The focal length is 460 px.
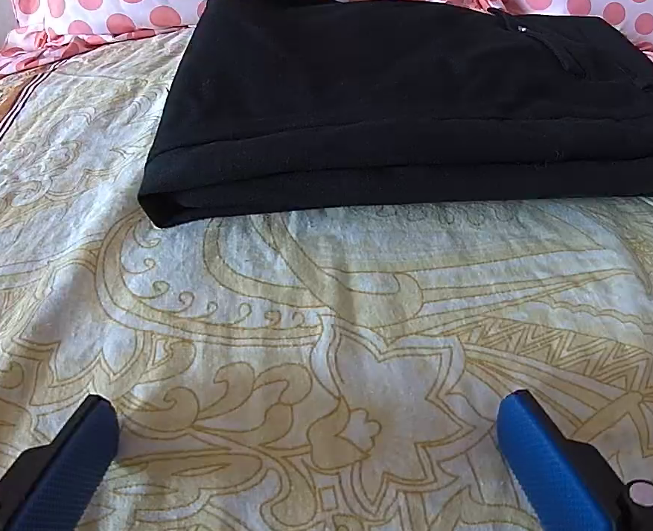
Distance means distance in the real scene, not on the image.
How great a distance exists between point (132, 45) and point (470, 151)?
0.312 meters

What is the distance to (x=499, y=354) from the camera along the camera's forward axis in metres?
0.130

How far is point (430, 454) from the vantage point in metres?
0.109

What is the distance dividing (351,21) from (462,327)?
20.7cm

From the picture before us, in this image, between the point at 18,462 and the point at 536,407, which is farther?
the point at 536,407

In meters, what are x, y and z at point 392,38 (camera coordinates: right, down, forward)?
(0.039, -0.132, 0.242)

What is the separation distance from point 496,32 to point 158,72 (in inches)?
8.81

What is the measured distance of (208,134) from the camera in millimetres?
177

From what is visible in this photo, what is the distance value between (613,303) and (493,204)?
6.5cm

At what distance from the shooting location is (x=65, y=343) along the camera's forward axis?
5.13 inches

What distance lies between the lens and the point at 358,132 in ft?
0.534

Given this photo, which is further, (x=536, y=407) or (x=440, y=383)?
(x=440, y=383)

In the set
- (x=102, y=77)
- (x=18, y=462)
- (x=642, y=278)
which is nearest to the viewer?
(x=18, y=462)

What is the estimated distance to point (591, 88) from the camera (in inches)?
8.59

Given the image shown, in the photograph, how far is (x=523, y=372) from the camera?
12.5 cm

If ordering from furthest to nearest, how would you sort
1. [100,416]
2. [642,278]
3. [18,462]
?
[642,278] → [100,416] → [18,462]

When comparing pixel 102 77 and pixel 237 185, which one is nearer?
pixel 237 185

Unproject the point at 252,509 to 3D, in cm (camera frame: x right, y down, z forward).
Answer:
(-1.7, 5.9, 9.9)

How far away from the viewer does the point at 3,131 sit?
24.4 cm

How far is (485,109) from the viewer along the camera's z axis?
19.7cm

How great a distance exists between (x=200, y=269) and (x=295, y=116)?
0.080m

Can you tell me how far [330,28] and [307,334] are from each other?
19.7cm

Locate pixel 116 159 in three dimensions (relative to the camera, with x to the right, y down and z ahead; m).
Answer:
(-0.103, -0.053, 0.206)
